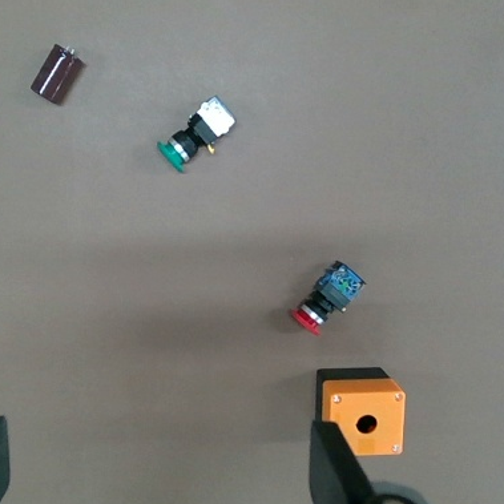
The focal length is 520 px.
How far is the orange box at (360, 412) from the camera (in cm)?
53.2
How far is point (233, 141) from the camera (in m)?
0.538
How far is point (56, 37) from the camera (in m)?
0.519
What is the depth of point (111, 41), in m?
0.520
